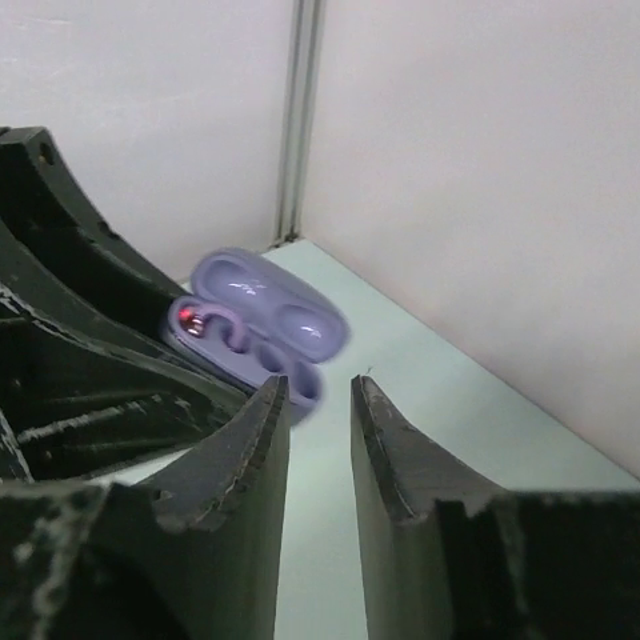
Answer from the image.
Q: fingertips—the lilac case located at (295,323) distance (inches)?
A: roughly 2.3 inches
